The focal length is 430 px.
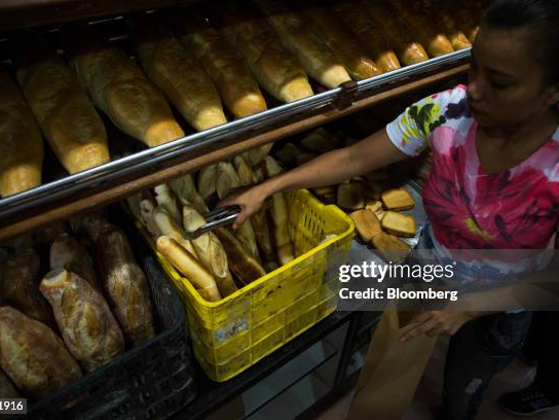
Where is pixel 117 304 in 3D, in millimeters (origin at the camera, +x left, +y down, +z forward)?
(431, 250, 1138)

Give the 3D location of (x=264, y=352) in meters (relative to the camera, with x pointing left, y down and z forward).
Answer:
(0.05, 0.44, 1.33)

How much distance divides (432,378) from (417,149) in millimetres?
1278

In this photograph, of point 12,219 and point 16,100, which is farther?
point 16,100

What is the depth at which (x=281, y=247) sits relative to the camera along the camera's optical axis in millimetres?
1473

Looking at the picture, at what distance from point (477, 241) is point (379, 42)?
0.67 metres

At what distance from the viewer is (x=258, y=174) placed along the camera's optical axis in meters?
1.47

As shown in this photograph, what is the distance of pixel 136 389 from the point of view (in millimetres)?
1052

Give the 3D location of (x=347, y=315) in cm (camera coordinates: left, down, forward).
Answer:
(-23, 36, 148)

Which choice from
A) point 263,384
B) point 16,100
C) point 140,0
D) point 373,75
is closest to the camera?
point 140,0

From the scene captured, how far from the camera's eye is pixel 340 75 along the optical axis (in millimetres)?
1201

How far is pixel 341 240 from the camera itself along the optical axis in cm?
122

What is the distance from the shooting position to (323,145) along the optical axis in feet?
6.32

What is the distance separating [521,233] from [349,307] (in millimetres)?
611

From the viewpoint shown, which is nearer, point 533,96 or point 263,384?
point 533,96

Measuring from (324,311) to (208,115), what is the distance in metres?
0.76

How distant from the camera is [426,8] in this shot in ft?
4.94

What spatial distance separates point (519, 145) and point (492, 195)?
13 cm

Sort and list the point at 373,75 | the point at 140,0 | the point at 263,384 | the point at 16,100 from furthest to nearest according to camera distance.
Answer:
the point at 263,384 → the point at 373,75 → the point at 16,100 → the point at 140,0

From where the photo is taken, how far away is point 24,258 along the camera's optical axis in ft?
3.54

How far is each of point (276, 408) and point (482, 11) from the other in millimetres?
1759

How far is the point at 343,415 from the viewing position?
1.89 meters

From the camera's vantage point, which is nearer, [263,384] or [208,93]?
[208,93]
